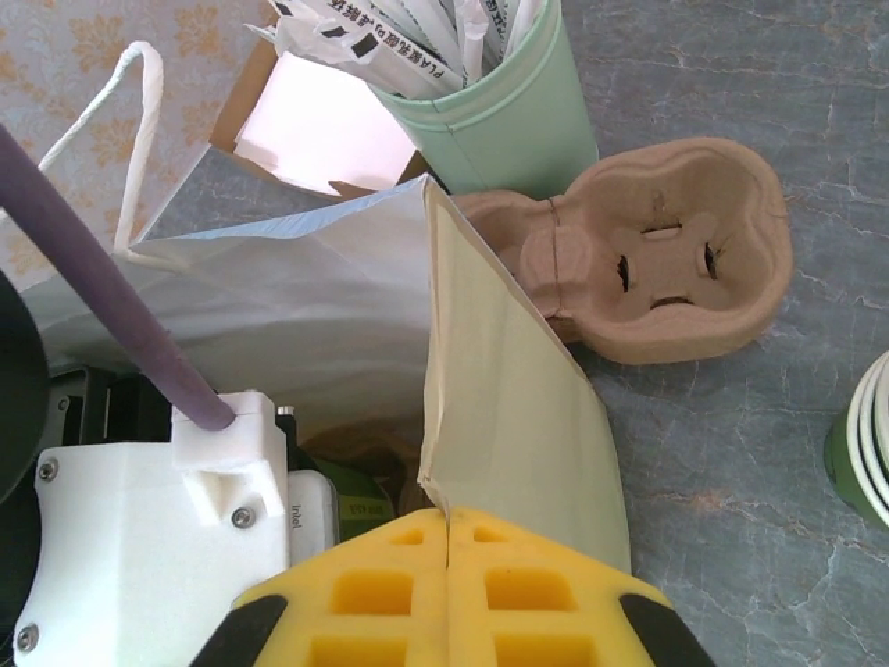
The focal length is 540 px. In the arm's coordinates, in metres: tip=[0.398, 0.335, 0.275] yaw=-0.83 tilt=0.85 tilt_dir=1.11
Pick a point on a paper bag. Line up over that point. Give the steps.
Paper bag: at (335, 309)
Where the gripper would land: (544, 524)
Offset right in the picture ≈ -0.051 m
Offset up in the picture ≈ 0.060 m
Picture right, in the arm's axes = (cos(yaw), sin(yaw)) = (cos(-0.83), sin(-0.83)) = (0.675, -0.738)
Picture up, in the arm's axes = (-sin(yaw), cos(yaw)) = (0.738, 0.675)
Move = offset right × picture right + offset up × picture up = -0.051 × (0.675, -0.738) + 0.060 × (0.738, 0.675) = (0.010, 0.078) m
New position = tip + move = (0.398, 0.335) + (0.010, 0.078) = (0.408, 0.413) m
Distance to move = √(0.010² + 0.078²) = 0.079 m
Lined up already (within 0.02 m)? 0.079 ≥ 0.02, so no
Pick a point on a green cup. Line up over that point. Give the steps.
Green cup: at (514, 131)
Where the gripper would land: (544, 524)
Offset right in the picture ≈ -0.020 m
Offset up in the picture ≈ 0.189 m
Picture right, in the arm's axes = (cos(yaw), sin(yaw)) = (cos(-0.83), sin(-0.83)) = (0.675, -0.738)
Picture up, in the arm's axes = (-sin(yaw), cos(yaw)) = (0.738, 0.675)
Move = offset right × picture right + offset up × picture up = -0.020 × (0.675, -0.738) + 0.189 × (0.738, 0.675) = (0.126, 0.142) m
New position = tip + move = (0.398, 0.335) + (0.126, 0.142) = (0.524, 0.477) m
Distance to move = √(0.126² + 0.142²) = 0.190 m
Lined up already (within 0.02 m)? 0.190 ≥ 0.02, so no
